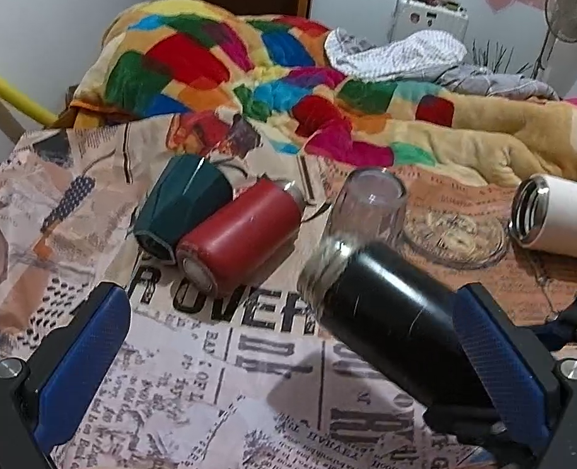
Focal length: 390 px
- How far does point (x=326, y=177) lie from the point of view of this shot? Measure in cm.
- 58.9 centimetres.
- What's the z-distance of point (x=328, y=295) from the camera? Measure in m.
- 0.203 metres.
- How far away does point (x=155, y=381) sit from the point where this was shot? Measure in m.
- 0.266 metres.
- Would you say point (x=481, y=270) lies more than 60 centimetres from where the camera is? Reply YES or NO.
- NO.
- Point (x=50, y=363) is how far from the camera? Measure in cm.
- 7.5 centimetres.
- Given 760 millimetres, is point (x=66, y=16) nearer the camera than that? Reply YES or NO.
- NO.
